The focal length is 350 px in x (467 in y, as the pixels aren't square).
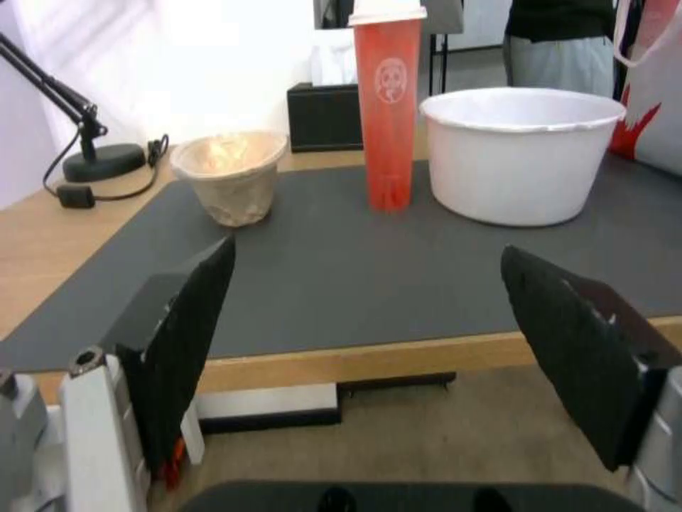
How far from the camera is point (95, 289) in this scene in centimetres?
35.2

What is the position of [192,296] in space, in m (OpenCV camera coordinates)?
(-0.043, 0.008, 0.101)

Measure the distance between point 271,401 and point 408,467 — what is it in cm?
47.9

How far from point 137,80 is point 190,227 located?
57.6 centimetres

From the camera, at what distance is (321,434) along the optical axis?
1.21 m

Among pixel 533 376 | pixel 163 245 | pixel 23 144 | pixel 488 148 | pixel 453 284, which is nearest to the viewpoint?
pixel 453 284

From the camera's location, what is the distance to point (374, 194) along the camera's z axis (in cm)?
45.5

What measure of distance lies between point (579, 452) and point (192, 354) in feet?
4.49

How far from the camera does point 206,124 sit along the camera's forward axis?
2.871ft

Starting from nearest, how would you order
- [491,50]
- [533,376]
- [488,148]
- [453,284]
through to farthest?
1. [453,284]
2. [488,148]
3. [533,376]
4. [491,50]

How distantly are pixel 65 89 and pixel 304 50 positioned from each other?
1.596ft

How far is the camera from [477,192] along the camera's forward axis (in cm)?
39.6

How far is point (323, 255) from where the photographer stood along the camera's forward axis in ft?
1.24

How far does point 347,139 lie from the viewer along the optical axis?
708mm

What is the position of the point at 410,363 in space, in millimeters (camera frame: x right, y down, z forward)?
(55, 61, 274)

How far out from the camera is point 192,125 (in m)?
0.88

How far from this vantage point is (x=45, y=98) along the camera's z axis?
2.784 ft

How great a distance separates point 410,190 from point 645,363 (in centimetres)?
43.8

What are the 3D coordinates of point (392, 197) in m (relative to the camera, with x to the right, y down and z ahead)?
(0.066, -0.059, 0.448)

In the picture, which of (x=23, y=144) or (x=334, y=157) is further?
(x=23, y=144)

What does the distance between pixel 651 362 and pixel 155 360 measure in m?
0.11

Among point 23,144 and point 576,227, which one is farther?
point 23,144

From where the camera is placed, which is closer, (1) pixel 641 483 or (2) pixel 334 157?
(1) pixel 641 483
